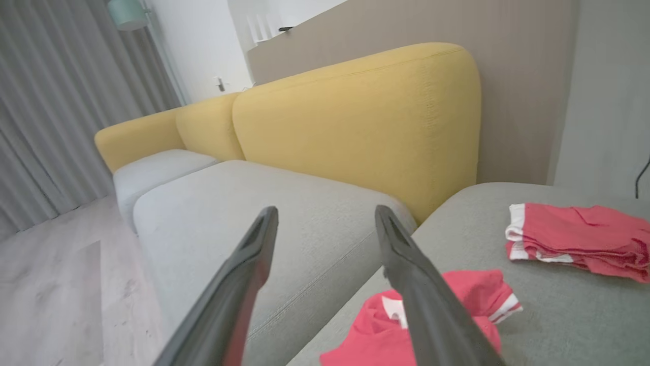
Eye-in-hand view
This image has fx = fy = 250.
1. How far back from the lens is the surface at 467,262?
Options: 35.6 cm | 19.9 cm
35.6 cm
2. What's the z-distance of the surface at 111,261 from the camera?
Options: 131.7 cm | 63.8 cm
131.7 cm
3. How far off is the surface at 101,322 from whoever took this picture?
Options: 92.0 cm | 51.8 cm | 163.5 cm | 29.1 cm
92.0 cm
4. Which is farther out, the surface at 56,34 or the surface at 590,30?
Options: the surface at 56,34 | the surface at 590,30
the surface at 56,34
